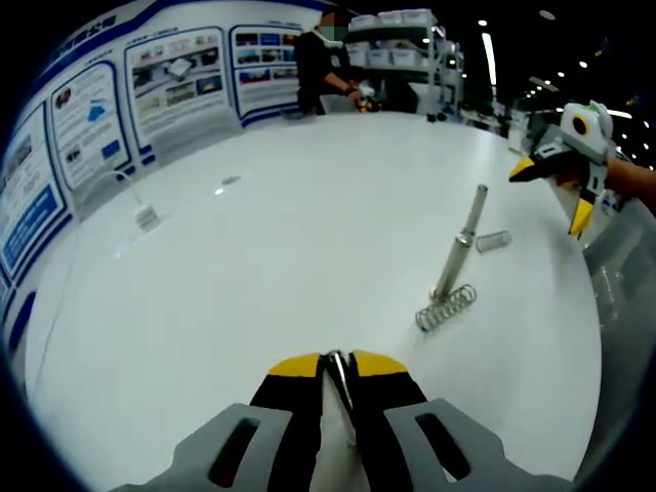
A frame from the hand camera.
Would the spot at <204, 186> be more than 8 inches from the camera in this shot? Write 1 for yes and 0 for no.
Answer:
1
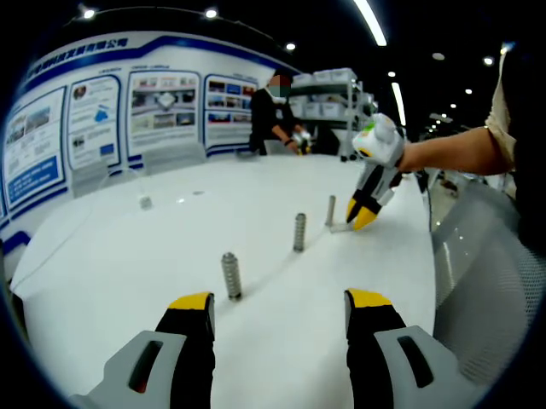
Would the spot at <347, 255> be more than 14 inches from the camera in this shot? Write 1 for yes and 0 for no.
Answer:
0
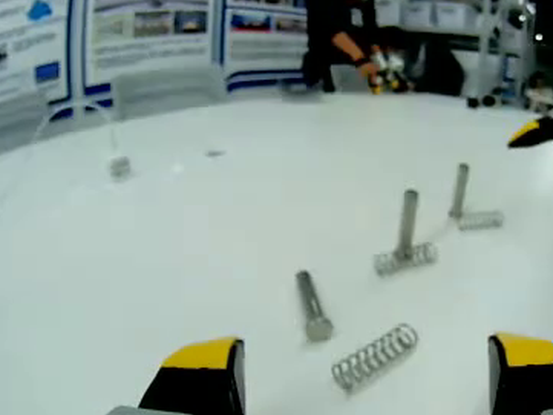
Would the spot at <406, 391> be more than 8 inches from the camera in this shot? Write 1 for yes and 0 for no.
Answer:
0
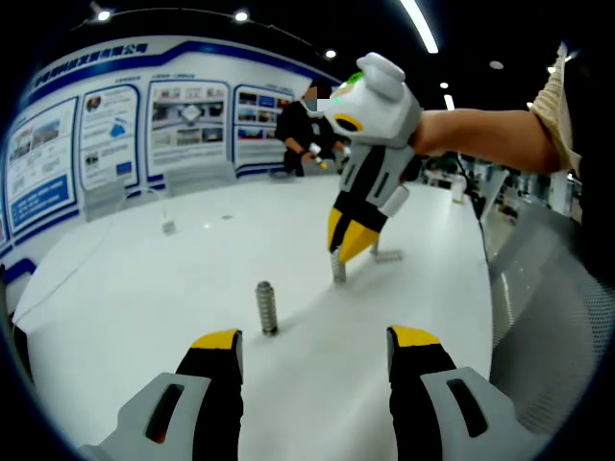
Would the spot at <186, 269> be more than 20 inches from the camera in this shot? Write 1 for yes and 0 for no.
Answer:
0
